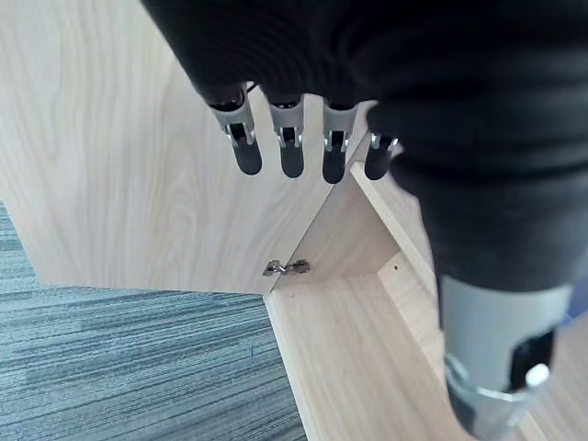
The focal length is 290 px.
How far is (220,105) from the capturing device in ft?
0.369

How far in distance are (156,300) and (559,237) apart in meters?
0.580

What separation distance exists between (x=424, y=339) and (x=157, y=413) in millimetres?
503

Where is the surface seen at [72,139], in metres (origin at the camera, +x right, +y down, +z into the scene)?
(-0.211, -0.092, 0.266)

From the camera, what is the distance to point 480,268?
0.197ft

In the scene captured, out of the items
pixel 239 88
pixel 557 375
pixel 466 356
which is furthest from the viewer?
pixel 557 375

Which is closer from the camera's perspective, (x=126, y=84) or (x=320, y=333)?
(x=126, y=84)

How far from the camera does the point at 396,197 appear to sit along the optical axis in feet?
1.097

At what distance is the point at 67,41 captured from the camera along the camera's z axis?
0.208m

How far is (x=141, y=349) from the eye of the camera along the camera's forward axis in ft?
1.549

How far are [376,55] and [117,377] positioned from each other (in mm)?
542

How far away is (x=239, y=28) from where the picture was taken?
0.062 metres

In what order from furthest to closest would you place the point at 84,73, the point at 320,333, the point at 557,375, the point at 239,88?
1. the point at 320,333
2. the point at 557,375
3. the point at 84,73
4. the point at 239,88

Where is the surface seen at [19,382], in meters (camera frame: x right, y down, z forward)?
(-0.386, 0.199, 0.391)

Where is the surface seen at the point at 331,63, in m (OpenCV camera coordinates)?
(0.007, -0.041, 0.067)

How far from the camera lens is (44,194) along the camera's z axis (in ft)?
1.015

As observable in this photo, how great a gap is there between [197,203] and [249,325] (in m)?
0.307

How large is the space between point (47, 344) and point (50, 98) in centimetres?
37.8

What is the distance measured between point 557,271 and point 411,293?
60.8 centimetres

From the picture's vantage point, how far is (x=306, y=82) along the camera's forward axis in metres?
0.076

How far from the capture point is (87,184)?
308 mm

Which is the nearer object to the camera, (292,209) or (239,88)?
(239,88)

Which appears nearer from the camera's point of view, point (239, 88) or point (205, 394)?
point (239, 88)
